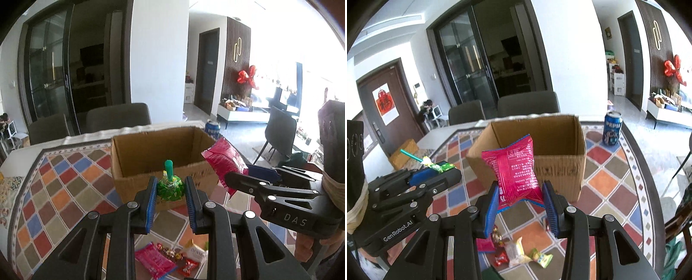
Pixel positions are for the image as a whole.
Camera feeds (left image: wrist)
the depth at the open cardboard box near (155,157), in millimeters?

377 millimeters

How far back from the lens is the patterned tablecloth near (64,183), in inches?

13 inches

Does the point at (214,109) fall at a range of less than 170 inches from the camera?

Yes

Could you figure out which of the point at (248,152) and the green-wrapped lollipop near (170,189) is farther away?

The point at (248,152)

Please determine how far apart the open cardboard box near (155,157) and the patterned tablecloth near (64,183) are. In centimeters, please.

34 centimeters

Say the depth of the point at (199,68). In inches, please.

119 inches

